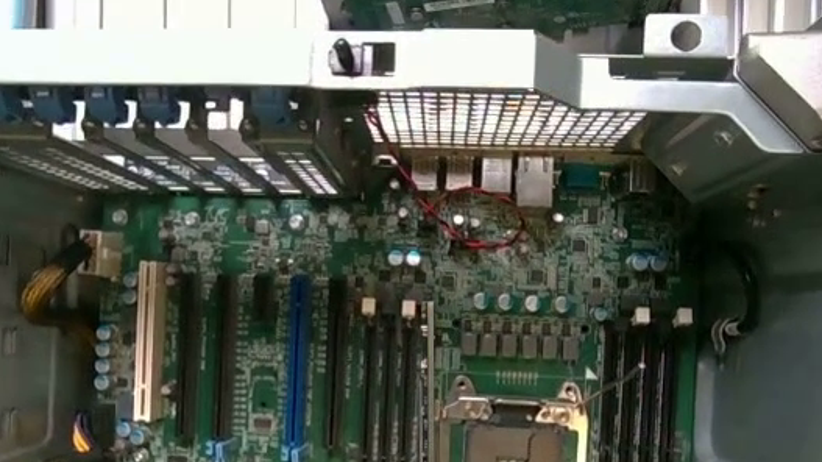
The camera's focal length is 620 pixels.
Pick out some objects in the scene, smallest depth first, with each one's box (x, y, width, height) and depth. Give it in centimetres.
black cable bundle: [721, 243, 40, 93]; 26.7 cm
black cable bundle: [20, 239, 74, 104]; 27.3 cm

